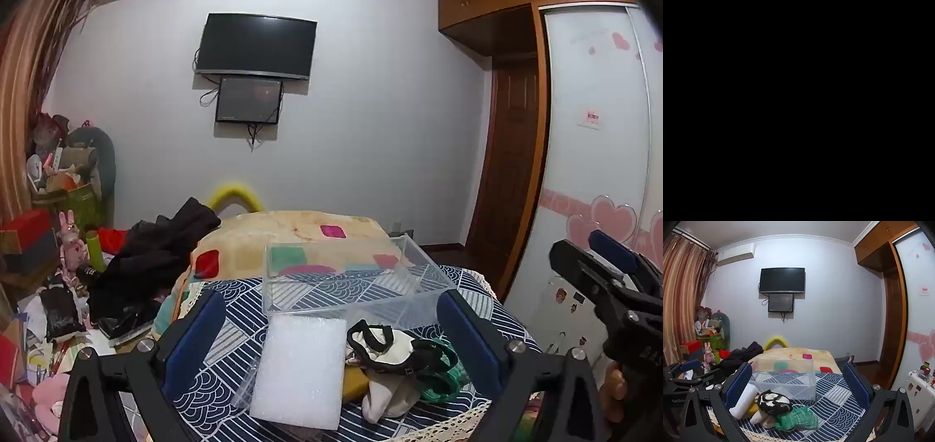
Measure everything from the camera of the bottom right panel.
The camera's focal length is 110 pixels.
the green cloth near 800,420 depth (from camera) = 0.19 metres.
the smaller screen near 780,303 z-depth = 1.59 metres.
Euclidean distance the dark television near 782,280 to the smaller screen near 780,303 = 0.37 metres.
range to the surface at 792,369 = 0.44 metres.
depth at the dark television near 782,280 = 1.54 metres.
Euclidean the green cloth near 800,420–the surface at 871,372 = 2.04 metres.
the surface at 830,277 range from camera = 1.62 metres.
